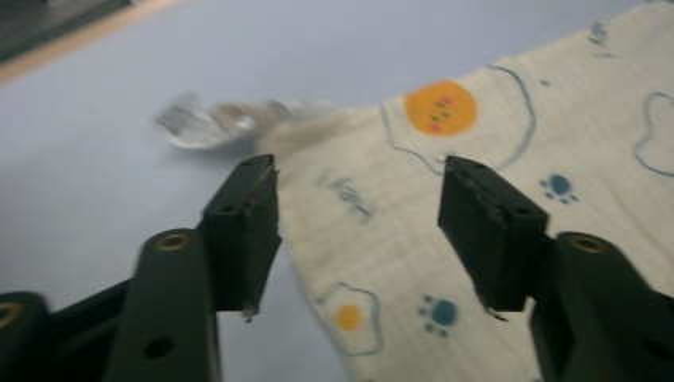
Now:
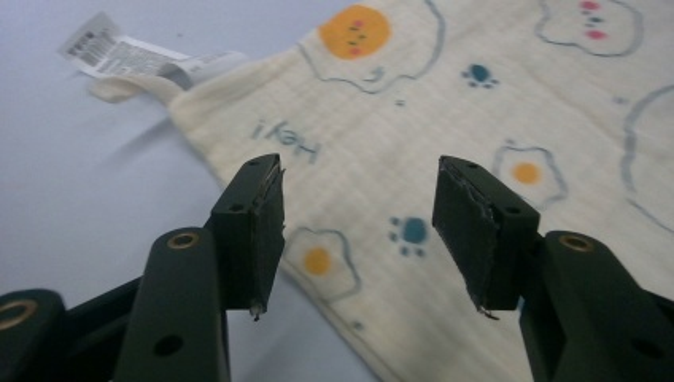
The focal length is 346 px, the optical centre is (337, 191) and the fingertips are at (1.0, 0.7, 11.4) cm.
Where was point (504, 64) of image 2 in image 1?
[589, 182]
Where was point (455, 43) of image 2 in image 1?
[541, 147]
